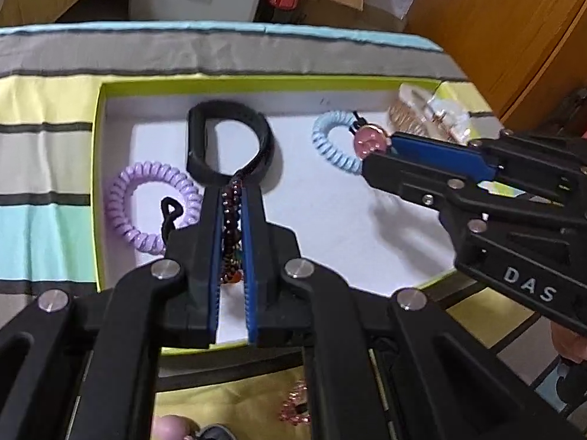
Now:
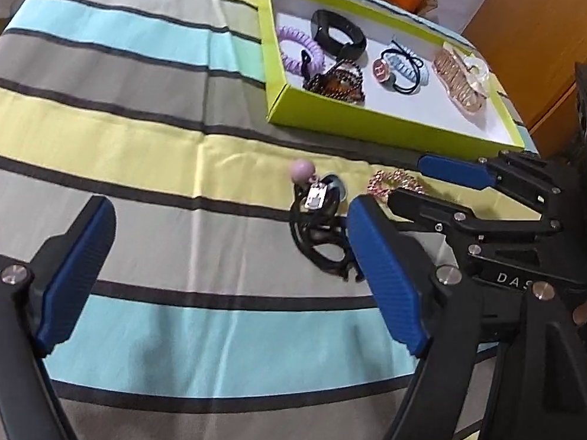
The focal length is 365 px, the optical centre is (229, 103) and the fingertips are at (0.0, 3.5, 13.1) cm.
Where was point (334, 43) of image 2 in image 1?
[214, 175]
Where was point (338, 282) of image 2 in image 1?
out of view
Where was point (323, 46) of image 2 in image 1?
[200, 180]
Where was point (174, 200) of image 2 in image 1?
out of view
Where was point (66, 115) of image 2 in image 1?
out of view
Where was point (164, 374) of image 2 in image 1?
out of view
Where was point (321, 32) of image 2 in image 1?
[193, 159]
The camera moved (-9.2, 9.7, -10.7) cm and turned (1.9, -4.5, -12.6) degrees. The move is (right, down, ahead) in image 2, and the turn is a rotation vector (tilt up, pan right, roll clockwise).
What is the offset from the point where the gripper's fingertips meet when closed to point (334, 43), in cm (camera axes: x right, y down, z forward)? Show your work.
Same point in image 1: (214, 175)
Lens distortion: small
Corrected for the turn = (214, 175) rotated by (-1.9, 4.5, 12.6) degrees = (226, 186)
Parallax in y = 186 - 43 = 143 px
Pixels from centre = 186 - 103 = 83 px
Depth = (focal length * move down - pixels from centre * move ahead) / parallax = (365 * 9.7 - 83 * (-10.7)) / 143 = (3540.5 - (-888.1)) / 143 = 4428.6 / 143 = 31.0 cm
Right of the camera: about 9.3 cm
Down from the camera: about -5.3 cm
Offset = (right, down, depth) - fingertips = (9.3, -5.3, 31.0) - (0.0, 3.5, 13.1) = (9.3, -8.8, 17.9) cm
Is that point where the fingertips would close? no
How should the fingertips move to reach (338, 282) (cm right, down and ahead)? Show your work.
Same point in image 1: out of view, so can't triangulate
Depth by eye: about 17.6 cm
Right of the camera: about 5.9 cm
Down from the camera: about 9.9 cm
Offset = (right, down, depth) - fingertips = (5.9, 9.9, 17.6) - (0.0, 3.5, 13.1) = (5.9, 6.4, 4.5) cm
Is that point where the fingertips would close? no
